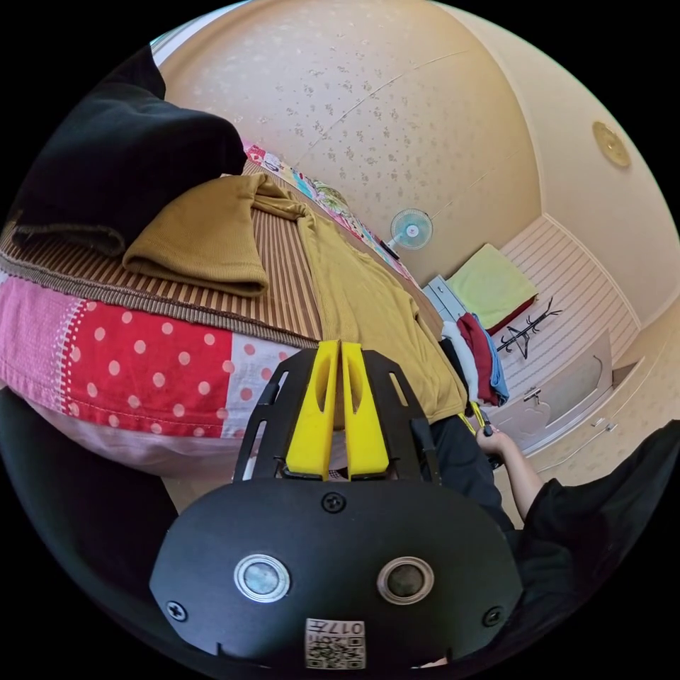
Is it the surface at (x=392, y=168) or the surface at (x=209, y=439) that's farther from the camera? the surface at (x=392, y=168)
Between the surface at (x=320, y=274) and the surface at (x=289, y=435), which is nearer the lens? the surface at (x=289, y=435)
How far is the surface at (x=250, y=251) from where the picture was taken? approximately 17.4 cm
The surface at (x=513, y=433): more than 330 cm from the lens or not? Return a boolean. false
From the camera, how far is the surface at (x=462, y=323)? approximately 75.6 cm
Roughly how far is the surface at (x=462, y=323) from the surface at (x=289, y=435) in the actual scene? approximately 87.6 cm
